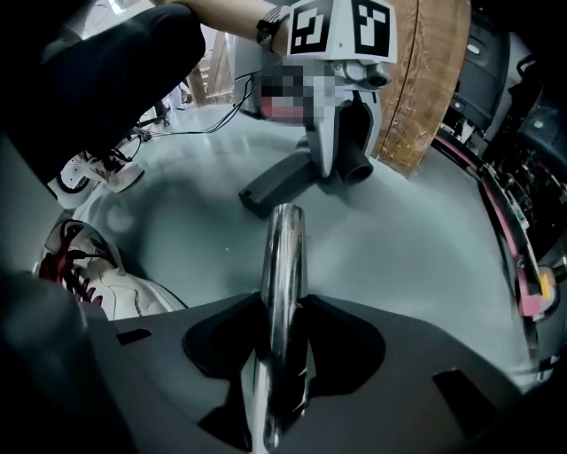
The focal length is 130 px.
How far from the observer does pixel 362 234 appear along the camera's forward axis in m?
0.14

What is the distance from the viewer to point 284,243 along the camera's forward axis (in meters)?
0.11

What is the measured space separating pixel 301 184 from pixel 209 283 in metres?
0.16

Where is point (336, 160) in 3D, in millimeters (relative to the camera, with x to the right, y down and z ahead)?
(66, -88, 154)

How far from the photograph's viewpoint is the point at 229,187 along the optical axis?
0.19 metres

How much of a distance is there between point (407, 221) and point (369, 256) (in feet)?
0.32

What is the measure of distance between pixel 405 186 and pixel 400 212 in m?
0.08

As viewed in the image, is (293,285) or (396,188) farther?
(396,188)

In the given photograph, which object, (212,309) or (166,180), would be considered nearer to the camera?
(212,309)

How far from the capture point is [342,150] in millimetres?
150

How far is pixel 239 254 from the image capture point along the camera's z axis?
13.7 cm

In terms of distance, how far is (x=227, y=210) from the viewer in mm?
170

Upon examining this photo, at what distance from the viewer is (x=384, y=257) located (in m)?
0.13

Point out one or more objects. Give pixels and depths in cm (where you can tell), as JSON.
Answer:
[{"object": "shoe", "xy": [97, 288]}, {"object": "wand", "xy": [282, 265], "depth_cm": 10.2}]

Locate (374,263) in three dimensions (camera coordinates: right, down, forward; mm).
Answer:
(96, 37, 125)

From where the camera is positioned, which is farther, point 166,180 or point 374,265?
point 166,180

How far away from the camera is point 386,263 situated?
12.4cm

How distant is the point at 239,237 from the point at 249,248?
0.064 feet
